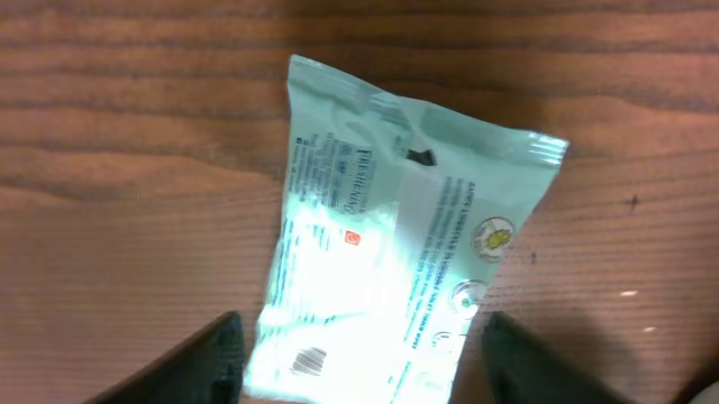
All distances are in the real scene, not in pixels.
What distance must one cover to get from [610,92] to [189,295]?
0.574 ft

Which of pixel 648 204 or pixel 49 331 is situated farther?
pixel 49 331

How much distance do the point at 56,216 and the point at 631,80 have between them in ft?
0.723

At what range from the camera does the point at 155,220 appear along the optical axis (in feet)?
0.477

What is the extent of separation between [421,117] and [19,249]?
0.178 metres

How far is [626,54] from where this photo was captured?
11.4 cm

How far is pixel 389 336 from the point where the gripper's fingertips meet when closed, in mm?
35

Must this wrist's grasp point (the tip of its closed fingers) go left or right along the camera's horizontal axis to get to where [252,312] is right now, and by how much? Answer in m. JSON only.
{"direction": "left", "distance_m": 0.045}

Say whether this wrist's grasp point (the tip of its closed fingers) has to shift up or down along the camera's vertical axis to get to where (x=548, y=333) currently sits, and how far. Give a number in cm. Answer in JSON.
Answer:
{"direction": "down", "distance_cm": 1.8}

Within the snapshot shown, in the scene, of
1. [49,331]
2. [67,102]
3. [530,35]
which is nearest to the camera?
[530,35]

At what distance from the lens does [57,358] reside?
6.67 inches

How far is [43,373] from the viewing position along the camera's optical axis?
0.172 m

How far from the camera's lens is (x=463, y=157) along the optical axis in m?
0.105

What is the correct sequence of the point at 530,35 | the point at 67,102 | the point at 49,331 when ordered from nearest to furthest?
1. the point at 530,35
2. the point at 67,102
3. the point at 49,331

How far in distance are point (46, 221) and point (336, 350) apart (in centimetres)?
13.2

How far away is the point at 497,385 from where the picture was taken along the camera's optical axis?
8.5cm

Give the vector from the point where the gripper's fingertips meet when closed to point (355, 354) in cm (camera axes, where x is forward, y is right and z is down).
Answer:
(3.7, -0.1, 2.1)

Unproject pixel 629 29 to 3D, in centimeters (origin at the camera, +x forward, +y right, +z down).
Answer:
(11.3, 8.3, -5.4)

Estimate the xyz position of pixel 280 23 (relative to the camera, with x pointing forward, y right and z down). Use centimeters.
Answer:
(12.1, -2.7, -6.0)

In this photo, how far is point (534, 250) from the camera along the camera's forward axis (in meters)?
0.134

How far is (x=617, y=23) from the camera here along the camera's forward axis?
0.112 meters

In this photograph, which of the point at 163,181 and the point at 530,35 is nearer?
the point at 530,35

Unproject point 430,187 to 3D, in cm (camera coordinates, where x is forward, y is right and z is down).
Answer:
(10.7, 2.0, -0.4)

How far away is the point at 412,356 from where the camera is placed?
12.8 cm

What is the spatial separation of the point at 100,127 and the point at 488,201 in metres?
0.142

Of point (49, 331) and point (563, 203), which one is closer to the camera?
point (563, 203)

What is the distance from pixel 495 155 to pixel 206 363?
9.0cm
